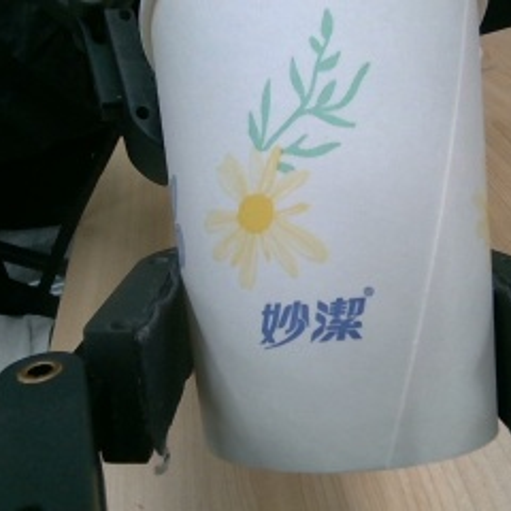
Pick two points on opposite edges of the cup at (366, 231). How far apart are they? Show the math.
True size ≈ 5.1 cm
Edge pixels: (177, 238), (486, 228)
Apparent size = sqrt((486 - 177)^2 + (238 - 228)^2) = 309 px
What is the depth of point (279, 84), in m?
0.065
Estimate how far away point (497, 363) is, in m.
0.082
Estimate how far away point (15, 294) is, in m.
0.366
